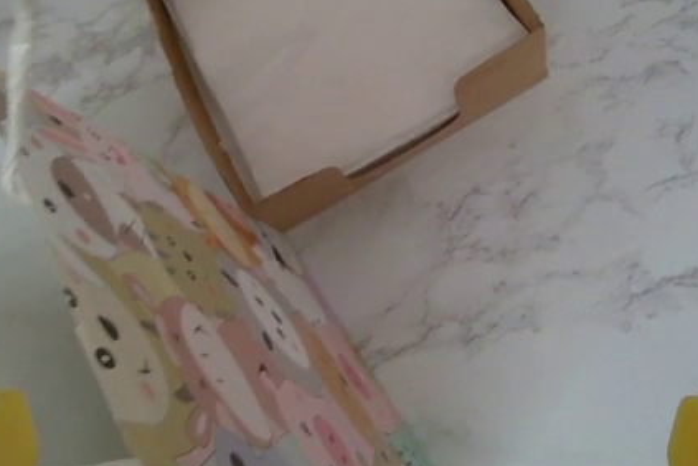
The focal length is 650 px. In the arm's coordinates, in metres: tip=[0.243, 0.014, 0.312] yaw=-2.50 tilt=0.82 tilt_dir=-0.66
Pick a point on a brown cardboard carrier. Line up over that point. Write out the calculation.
Brown cardboard carrier: pixel (515, 70)
Where the gripper would land: (499, 417)
Error right in the image ≈ 0.027 m
Error up in the image ≈ 0.195 m
Image right, in the arm's axes = (cos(yaw), sin(yaw)) = (cos(-2.50), sin(-2.50)) = (-0.801, -0.598)
Image up, in the arm's axes = (-sin(yaw), cos(yaw)) = (0.598, -0.801)
Move = error right × image right + error up × image up = 0.027 × (-0.801, -0.598) + 0.195 × (0.598, -0.801) = (0.095, -0.172) m
New position = tip + move = (0.243, 0.014) + (0.095, -0.172) = (0.338, -0.158) m
Distance to move = √(0.095² + (-0.172)²) = 0.196 m
Already lined up (within 0.02 m)? 0.196 ≥ 0.02, so no
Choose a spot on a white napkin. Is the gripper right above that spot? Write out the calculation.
White napkin: pixel (335, 28)
Where the gripper would land: (499, 417)
Error right in the image ≈ -0.085 m
Error up in the image ≈ 0.242 m
Image right, in the arm's axes = (cos(yaw), sin(yaw)) = (cos(-2.50), sin(-2.50)) = (-0.801, -0.598)
Image up, in the arm's axes = (-sin(yaw), cos(yaw)) = (0.598, -0.801)
Move = error right × image right + error up × image up = -0.085 × (-0.801, -0.598) + 0.242 × (0.598, -0.801) = (0.213, -0.143) m
New position = tip + move = (0.243, 0.014) + (0.213, -0.143) = (0.456, -0.129) m
Distance to move = √(0.213² + (-0.143)²) = 0.257 m
Lined up (within 0.02 m)? 0.257 ≥ 0.02, so no
